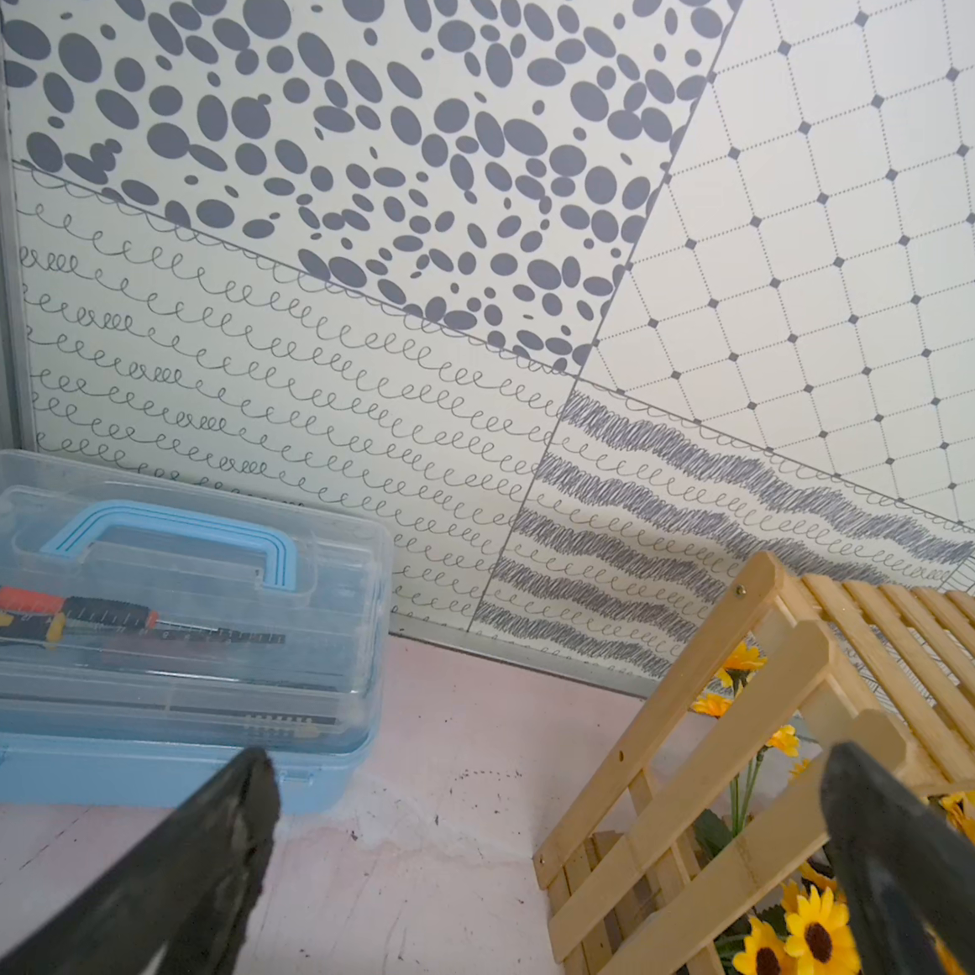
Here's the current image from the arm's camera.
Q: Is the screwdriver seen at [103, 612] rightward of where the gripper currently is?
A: no
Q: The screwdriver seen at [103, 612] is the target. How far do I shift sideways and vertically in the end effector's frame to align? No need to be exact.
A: Shift 10 inches to the left and 5 inches down.
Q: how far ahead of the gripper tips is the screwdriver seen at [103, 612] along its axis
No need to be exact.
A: Looks like 8 inches.
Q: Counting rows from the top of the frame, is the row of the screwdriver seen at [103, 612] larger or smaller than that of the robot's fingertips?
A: The row number is smaller for the screwdriver seen at [103, 612].
